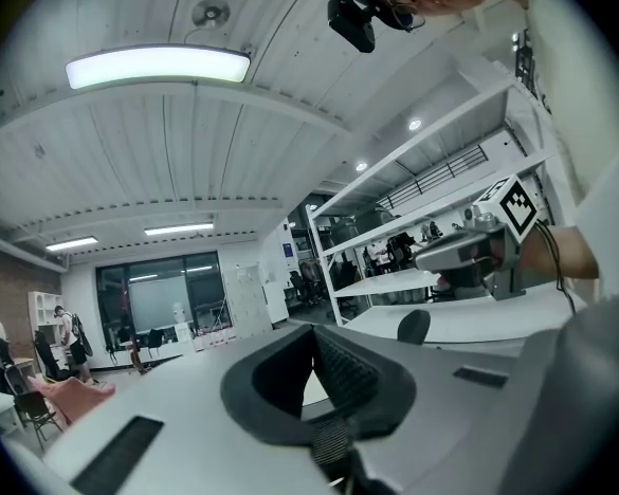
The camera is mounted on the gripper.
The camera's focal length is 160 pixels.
How far away from the viewer does point [260, 166] sit?
A) 1.5 feet
B) 0.7 feet
C) 3.2 feet
D) 7.0 feet
=> D
What distance separates point [423, 159] from point [266, 164]?
A) 10.9 feet
B) 6.4 feet
=> B
What distance is point [233, 206] from the camera at?
A) 8.8 feet
B) 1.7 feet
C) 5.1 feet
D) 3.0 feet
=> A
Ranking point [423, 159] and point [182, 149] by distance from the camera, which comes out farther?
A) point [182, 149]
B) point [423, 159]
=> A
Depth of point [198, 184] from the viewer?
A) 6.6 feet
B) 4.0 feet
C) 10.9 feet
=> A
what depth is point [243, 311] at
A) 6.8 feet
B) 3.7 feet
C) 2.1 feet
D) 12.2 feet
=> D
